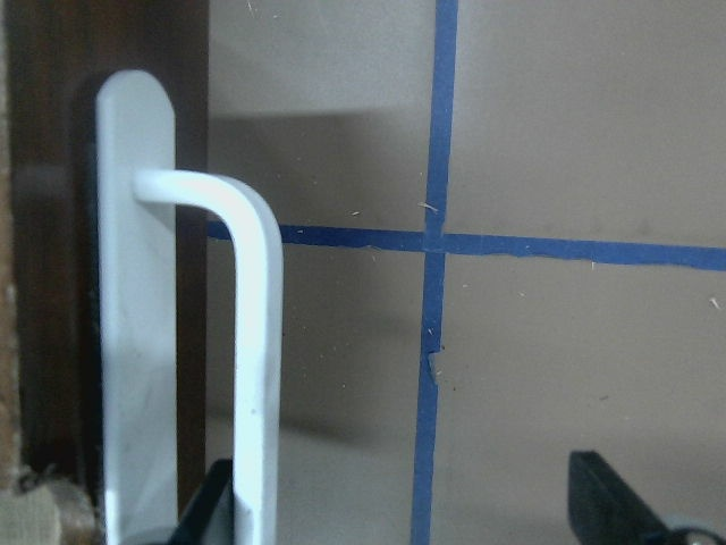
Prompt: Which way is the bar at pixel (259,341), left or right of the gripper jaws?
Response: Left.

